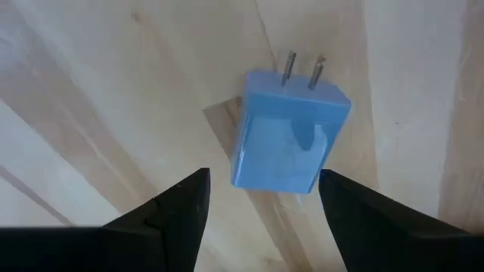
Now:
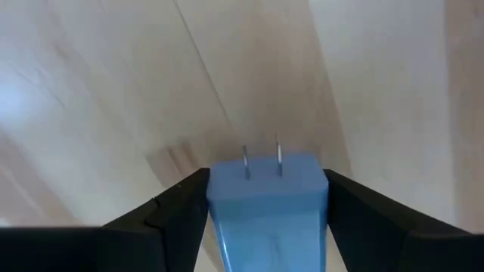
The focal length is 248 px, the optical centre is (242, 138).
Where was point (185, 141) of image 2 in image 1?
[238, 97]
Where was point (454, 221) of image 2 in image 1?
[444, 158]
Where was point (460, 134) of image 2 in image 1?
[462, 88]
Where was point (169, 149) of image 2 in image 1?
[225, 104]
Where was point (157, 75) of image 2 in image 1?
[219, 39]
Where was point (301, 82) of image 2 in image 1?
[342, 45]
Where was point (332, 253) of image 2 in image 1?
hidden
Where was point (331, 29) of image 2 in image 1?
out of view
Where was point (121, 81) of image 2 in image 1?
[185, 44]
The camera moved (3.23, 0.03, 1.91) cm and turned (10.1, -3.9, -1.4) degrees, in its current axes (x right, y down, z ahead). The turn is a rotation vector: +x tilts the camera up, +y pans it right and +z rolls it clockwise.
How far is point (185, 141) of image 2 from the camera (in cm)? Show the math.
Match in image 1: (238, 97)
Lens distortion: small
With the camera's turn undone = (238, 97) rotated by (-10.1, 3.9, 1.4) degrees = (255, 141)
Shift in x = 255 - 185 = 70 px
Pixels from centre = 255 - 242 = 13 px
Depth = (focal length * move right - pixels from centre * move ahead) / shift = (248 * 3.23 - 13 * 1.91) / 70 = (801.04 - 24.83) / 70 = 776.21 / 70 = 11.1 cm
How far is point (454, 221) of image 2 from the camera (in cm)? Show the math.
Match in image 1: (444, 158)
Lens distortion: small
With the camera's turn undone = (444, 158) rotated by (-10.1, 3.9, 1.4) degrees = (480, 212)
Shift in x = 480 - 454 = 26 px
Pixels from centre = 480 - 242 = 238 px
Depth = (focal length * move right - pixels from centre * move ahead) / shift = (248 * 3.23 - 238 * 1.91) / 26 = (801.04 - 454.58) / 26 = 346.46 / 26 = 13.3 cm
